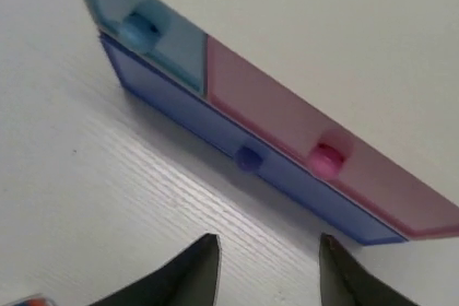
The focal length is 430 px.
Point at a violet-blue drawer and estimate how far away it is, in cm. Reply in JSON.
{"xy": [139, 77], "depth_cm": 28.0}
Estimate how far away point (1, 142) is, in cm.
30.3
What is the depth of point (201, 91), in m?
0.244
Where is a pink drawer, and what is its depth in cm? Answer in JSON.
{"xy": [250, 97], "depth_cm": 21.1}
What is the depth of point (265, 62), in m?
0.179
